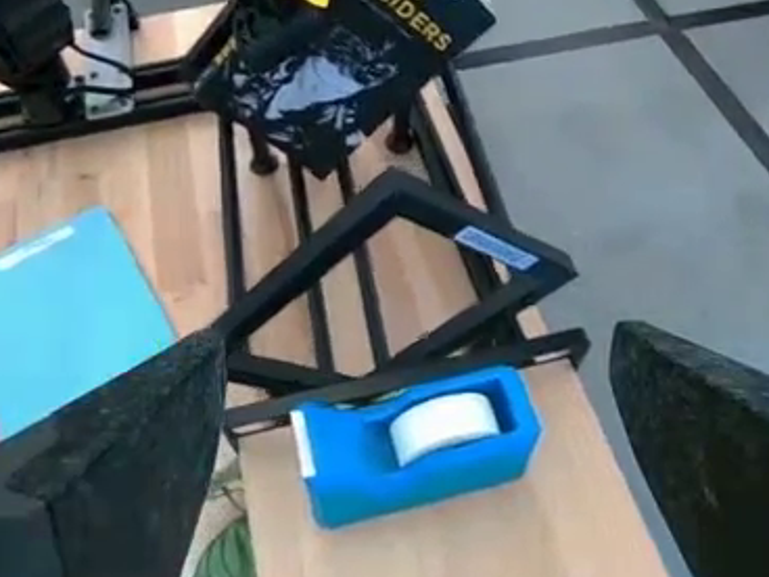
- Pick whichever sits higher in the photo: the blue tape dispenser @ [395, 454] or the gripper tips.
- the gripper tips
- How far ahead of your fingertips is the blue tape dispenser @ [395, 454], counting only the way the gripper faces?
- about 194 millimeters
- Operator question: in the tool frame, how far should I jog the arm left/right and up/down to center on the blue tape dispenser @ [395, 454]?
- 8 millimeters to the right, then 170 millimeters down
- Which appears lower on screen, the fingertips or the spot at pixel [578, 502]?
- the spot at pixel [578, 502]
